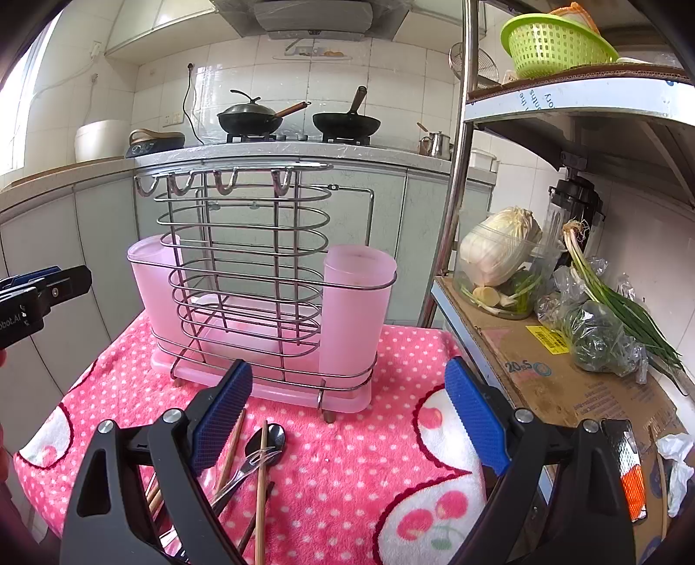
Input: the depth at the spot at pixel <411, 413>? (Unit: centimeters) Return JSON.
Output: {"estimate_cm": 27.2}
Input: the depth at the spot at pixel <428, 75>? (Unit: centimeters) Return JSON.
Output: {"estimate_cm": 116.1}
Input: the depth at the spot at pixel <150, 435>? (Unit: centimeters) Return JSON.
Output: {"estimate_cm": 5.4}
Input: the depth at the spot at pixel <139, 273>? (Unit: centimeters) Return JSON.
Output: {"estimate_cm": 21.2}
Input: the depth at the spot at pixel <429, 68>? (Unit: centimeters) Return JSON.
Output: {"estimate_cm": 113.8}
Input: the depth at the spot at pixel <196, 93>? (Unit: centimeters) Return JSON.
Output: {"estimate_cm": 111.4}
